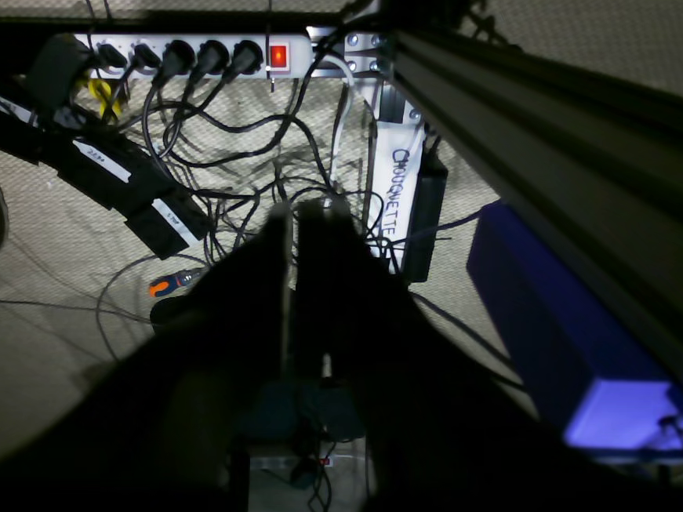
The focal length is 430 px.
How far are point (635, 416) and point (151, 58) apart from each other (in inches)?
22.23

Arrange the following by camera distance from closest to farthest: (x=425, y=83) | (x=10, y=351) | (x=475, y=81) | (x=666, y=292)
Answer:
(x=666, y=292)
(x=475, y=81)
(x=425, y=83)
(x=10, y=351)

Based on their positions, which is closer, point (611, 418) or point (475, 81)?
point (611, 418)

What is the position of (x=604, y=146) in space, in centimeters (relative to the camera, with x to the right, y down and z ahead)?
(10.3, -4.3, 17.6)

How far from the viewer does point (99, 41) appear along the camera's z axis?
1.591ft

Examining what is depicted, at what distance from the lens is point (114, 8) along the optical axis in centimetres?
54.4

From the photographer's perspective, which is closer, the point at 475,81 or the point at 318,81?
the point at 475,81

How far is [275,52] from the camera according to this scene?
0.509 metres

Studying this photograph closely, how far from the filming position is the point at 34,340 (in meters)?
0.841

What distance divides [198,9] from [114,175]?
0.891ft

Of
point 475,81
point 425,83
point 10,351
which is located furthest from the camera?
point 10,351

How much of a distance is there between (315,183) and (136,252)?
352 millimetres

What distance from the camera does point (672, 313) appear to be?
5.59 inches

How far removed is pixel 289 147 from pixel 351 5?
0.213 metres

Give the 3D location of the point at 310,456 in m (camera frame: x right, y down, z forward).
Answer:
(-0.076, 0.486, 1.025)

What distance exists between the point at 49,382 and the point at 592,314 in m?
1.089

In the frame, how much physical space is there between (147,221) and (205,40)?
0.317 metres

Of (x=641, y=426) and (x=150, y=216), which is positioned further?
(x=150, y=216)

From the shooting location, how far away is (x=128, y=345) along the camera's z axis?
866mm

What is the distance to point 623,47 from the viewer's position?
0.640 m

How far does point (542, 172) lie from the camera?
0.692 ft

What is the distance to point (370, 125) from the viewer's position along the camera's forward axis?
0.651 m

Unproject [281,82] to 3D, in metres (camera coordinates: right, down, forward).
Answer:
(-0.089, -0.252, 0.616)
